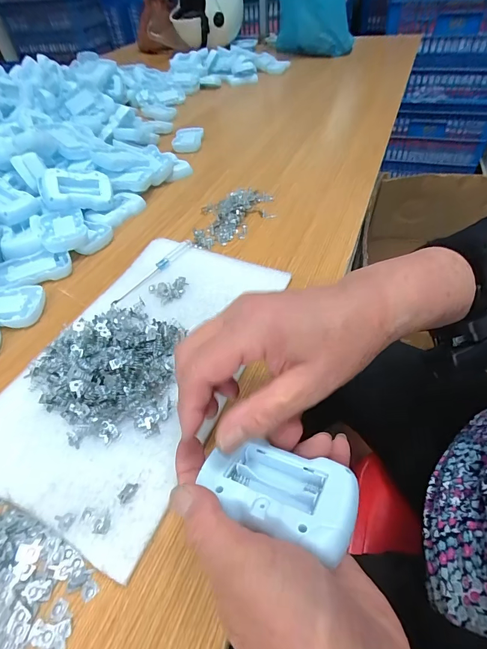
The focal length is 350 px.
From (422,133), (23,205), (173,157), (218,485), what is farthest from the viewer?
(422,133)

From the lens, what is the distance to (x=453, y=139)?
178.0 cm

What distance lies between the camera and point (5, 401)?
0.30 meters

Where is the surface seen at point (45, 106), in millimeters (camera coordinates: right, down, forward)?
(-381, -419, 680)

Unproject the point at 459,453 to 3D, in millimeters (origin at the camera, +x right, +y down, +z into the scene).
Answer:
(201, 120, 328)

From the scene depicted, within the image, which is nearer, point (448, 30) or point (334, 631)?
point (334, 631)

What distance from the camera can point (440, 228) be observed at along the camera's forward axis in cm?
118.9

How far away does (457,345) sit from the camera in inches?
10.39

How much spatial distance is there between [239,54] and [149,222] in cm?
71.0

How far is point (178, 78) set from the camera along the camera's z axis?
89.7 centimetres

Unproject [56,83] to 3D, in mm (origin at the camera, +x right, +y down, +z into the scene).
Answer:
(-384, -496, 727)

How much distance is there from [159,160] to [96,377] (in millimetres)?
429

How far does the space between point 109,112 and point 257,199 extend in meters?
0.44

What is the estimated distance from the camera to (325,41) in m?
1.04

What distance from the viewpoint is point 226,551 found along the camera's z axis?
15.3cm

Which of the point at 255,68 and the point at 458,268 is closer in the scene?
the point at 458,268

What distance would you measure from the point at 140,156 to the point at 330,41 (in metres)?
0.84

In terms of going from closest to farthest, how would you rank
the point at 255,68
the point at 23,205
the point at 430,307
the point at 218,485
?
the point at 218,485 → the point at 430,307 → the point at 23,205 → the point at 255,68

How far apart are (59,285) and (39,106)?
0.49 m

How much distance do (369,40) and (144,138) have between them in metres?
0.78

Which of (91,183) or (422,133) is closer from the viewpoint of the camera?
(91,183)

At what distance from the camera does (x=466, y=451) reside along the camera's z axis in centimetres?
32.5

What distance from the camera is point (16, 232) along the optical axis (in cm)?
47.5
